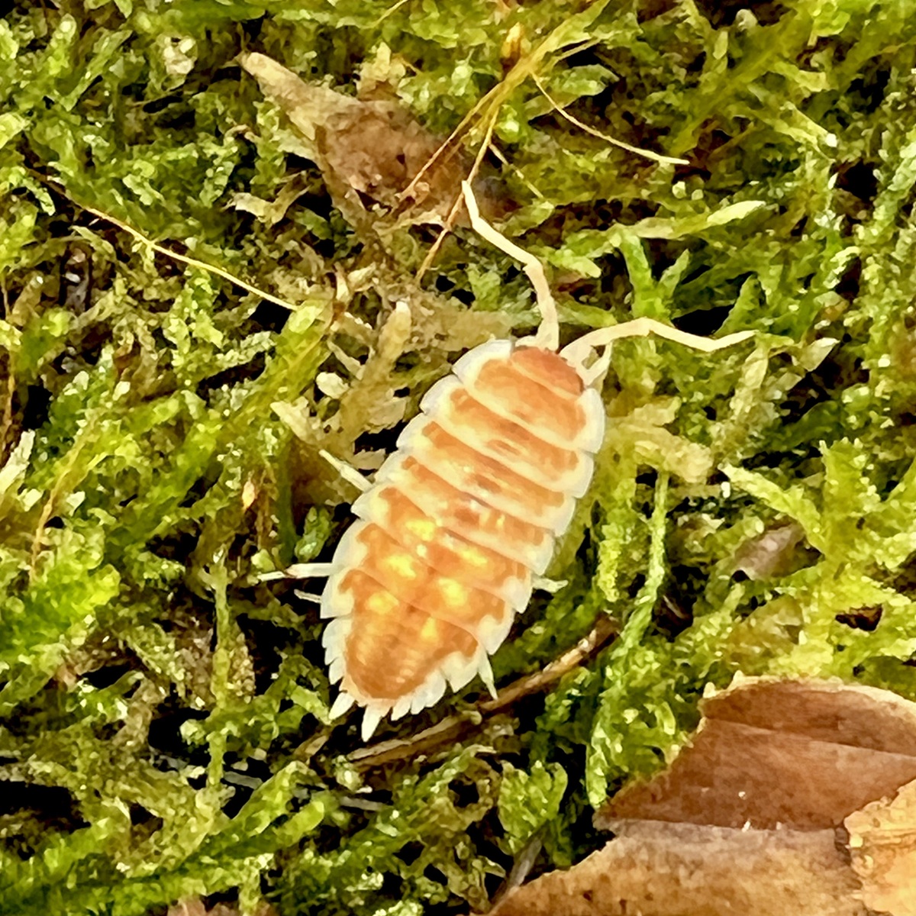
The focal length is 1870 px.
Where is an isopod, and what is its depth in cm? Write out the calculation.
Location: (469, 508)
Endpoints: (336, 714), (597, 330)
Span in the image = sqrt((597 - 336)^2 + (714 - 330)^2) = 464 px
True span: about 1.4 cm
Distance = focal length * true span / span in the image = 1870 * 1.4 / 464 = 5.6 cm
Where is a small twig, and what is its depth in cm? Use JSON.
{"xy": [485, 705], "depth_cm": 5.6}
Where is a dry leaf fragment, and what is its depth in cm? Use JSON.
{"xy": [366, 146], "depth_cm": 5.6}
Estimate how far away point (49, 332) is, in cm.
5.4
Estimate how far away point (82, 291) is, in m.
0.056
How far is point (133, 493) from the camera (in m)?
0.055
